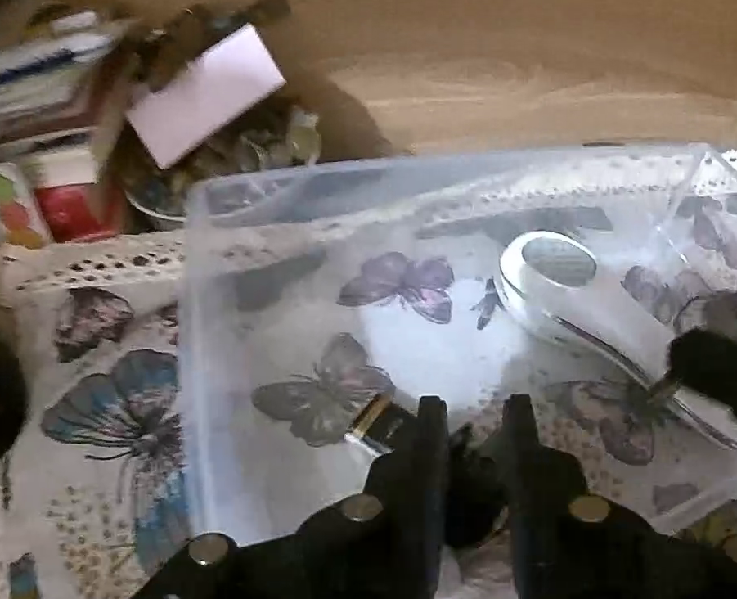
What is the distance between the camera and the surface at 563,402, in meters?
Around 0.199 m.
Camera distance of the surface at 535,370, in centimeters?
Roughly 21.1 cm.
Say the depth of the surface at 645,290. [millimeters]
Close to 244 mm.
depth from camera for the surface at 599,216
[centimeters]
Estimated at 28.3 cm.
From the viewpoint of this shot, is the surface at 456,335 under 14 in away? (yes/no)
yes
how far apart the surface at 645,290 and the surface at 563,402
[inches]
Just about 3.7 in.
